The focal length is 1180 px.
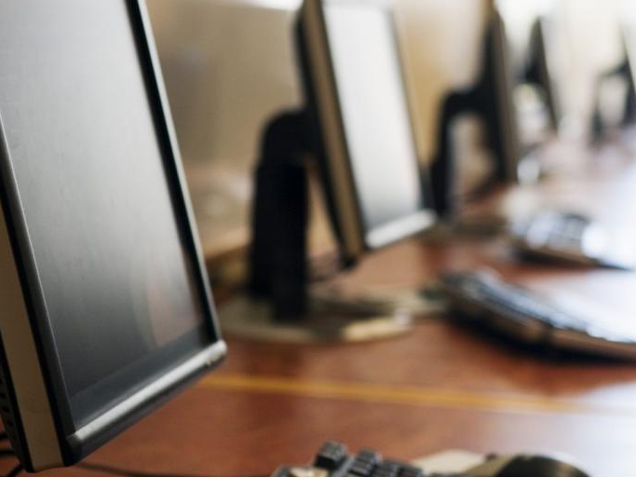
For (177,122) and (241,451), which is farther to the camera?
(177,122)

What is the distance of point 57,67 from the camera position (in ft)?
2.96

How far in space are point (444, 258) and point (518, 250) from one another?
6.3 inches

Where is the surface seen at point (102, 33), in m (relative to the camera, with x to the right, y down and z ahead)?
(-0.18, -0.17, 1.00)

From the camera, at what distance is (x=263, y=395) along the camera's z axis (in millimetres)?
1423

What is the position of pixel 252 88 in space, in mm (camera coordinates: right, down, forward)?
(-116, -266, 2115)

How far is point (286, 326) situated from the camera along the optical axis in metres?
1.73

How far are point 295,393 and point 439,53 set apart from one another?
2.38 m

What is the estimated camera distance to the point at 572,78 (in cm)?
601

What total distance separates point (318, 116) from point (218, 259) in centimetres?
44

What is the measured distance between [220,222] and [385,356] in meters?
0.47

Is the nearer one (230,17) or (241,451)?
(241,451)

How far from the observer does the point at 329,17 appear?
5.40 feet

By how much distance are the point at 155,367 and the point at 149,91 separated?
10.1 inches

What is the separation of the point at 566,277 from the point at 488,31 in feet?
2.14

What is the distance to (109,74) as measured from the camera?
1.00 meters

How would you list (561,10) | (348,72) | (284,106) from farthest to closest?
(561,10) > (284,106) > (348,72)

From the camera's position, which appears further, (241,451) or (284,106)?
(284,106)

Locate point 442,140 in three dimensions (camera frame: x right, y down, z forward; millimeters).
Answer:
(277, -218, 2610)

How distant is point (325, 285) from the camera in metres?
2.00

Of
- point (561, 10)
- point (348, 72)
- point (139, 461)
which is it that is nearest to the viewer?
point (139, 461)

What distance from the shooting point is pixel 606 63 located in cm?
720

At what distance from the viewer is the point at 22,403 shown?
784mm
